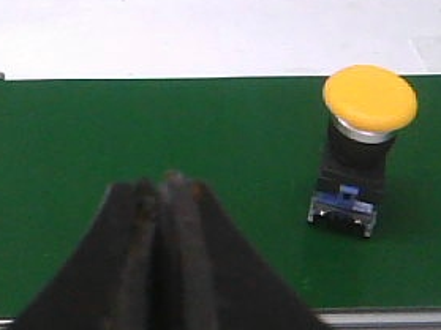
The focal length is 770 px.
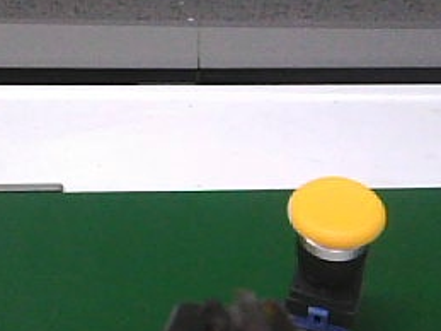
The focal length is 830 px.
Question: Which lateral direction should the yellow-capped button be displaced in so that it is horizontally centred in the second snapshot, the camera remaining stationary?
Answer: Left

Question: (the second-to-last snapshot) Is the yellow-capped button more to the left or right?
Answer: Right

